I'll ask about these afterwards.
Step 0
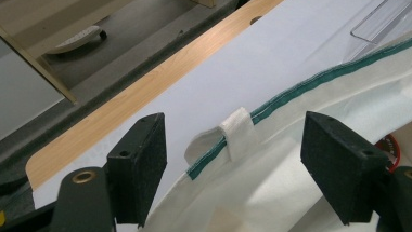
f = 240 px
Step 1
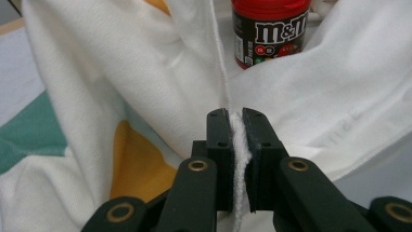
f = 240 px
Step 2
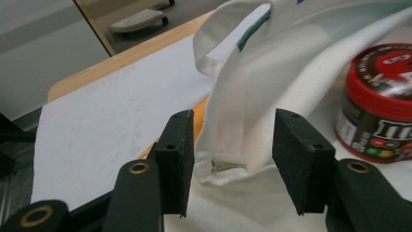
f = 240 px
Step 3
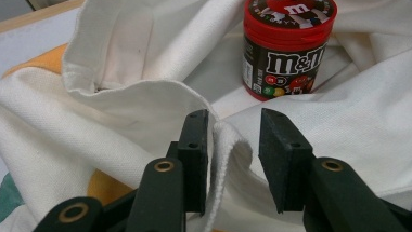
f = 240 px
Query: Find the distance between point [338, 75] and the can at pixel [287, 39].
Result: 88 millimetres
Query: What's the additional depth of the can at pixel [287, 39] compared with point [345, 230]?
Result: 101 millimetres
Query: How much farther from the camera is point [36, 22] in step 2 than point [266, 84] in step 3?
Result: 915 millimetres
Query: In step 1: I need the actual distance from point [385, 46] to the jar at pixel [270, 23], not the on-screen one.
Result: 82 millimetres
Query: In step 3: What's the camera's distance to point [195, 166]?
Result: 74 millimetres
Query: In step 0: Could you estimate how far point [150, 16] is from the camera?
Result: 1758 millimetres
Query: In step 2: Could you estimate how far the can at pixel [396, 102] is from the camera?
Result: 141 millimetres
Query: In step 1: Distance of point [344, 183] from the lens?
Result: 144 millimetres
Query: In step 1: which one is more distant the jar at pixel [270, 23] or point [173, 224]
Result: the jar at pixel [270, 23]
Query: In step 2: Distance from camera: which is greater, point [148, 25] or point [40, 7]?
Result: point [148, 25]
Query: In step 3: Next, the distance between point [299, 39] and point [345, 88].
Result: 42 millimetres
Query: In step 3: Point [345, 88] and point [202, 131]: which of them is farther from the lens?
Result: point [345, 88]
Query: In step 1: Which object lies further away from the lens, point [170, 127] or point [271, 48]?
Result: point [271, 48]
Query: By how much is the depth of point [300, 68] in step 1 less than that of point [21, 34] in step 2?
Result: 946 millimetres
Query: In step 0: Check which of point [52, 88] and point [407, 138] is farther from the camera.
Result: point [52, 88]
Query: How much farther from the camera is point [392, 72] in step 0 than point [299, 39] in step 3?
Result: 33 millimetres
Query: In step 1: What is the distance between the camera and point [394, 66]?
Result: 163 millimetres
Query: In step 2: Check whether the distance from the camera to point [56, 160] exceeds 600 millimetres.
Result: no
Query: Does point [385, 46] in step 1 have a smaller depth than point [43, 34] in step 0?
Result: yes
